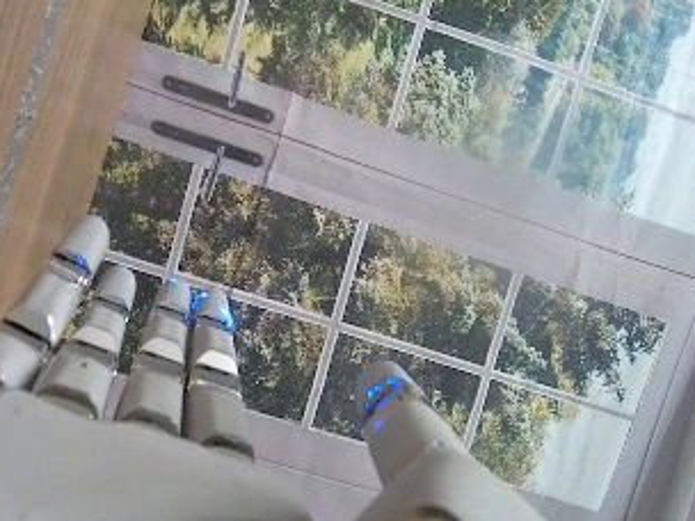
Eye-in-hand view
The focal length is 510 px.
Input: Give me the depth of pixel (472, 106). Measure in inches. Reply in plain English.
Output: It's roughly 25.2 inches from the lens.
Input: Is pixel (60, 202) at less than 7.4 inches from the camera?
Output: no
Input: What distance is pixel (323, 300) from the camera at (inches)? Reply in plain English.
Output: Estimated at 23.2 inches.
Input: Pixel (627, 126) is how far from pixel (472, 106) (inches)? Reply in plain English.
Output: I'd say 7.3 inches.
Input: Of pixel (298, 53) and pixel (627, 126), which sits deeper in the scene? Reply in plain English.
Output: I'd go with pixel (627, 126).
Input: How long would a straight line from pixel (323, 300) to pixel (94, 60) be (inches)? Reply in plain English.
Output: Somewhere around 13.0 inches.
